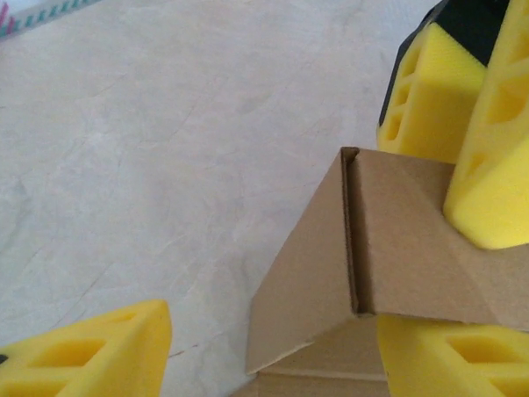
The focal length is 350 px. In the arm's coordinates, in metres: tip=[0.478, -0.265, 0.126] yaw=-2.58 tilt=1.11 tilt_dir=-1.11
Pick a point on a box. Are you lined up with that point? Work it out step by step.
Box: pixel (372, 248)
Going straight down, the gripper lands at: (232, 376)
Error right in the image ≈ 0.014 m
Error up in the image ≈ 0.004 m
Image right, in the arm's axes = (cos(yaw), sin(yaw)) = (cos(-2.58), sin(-2.58)) = (-0.846, -0.533)
Image up, in the arm's axes = (-sin(yaw), cos(yaw)) = (0.533, -0.846)
Move = error right * image right + error up * image up = 0.014 * (-0.846, -0.533) + 0.004 * (0.533, -0.846) = (-0.010, -0.011) m
Goal = tip + move = (0.478, -0.265) + (-0.010, -0.011) = (0.468, -0.276) m
Length of the move = sqrt((-0.010)^2 + (-0.011)^2) = 0.015 m
Lined up (within 0.02 m)? 0.015 < 0.02, so yes
